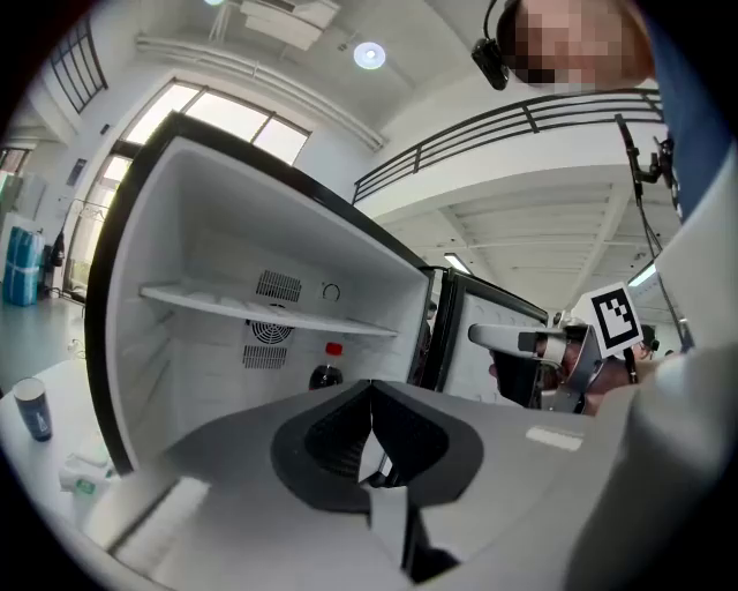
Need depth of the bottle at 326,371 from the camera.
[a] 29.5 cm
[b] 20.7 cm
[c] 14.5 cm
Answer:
[a] 29.5 cm
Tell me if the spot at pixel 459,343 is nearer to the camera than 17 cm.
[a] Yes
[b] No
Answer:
[b] No
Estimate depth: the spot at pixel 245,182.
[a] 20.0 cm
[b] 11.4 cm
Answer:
[b] 11.4 cm
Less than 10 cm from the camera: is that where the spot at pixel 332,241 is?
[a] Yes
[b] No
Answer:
[b] No
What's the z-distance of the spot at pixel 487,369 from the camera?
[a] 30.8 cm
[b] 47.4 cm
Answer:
[a] 30.8 cm
